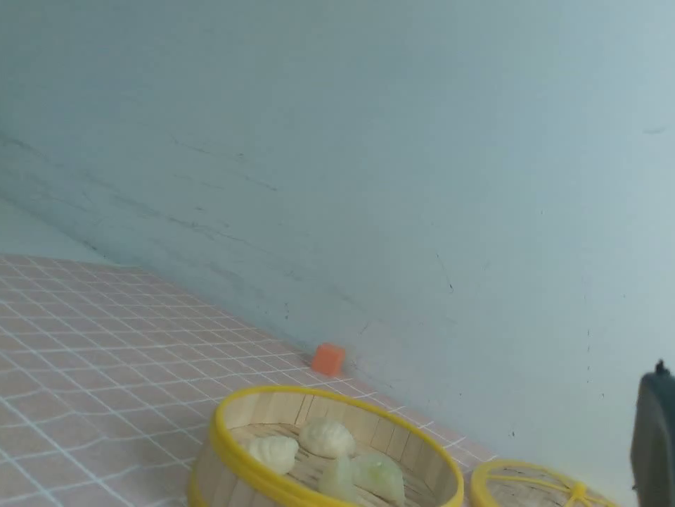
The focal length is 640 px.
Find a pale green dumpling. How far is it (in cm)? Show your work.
Position in the image: (376, 470)
Edge pixels: (352, 461), (403, 486)
Size in the image = sqrt((403 - 352)**2 + (486 - 461)**2) = 57 px
Real size ~ 5.2 cm
Distance = focal length * real size / size in the image = 640 * 5.2 / 57 = 58.4 cm
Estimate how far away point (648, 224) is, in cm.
74.5
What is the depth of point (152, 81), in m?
1.068
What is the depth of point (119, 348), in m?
0.755
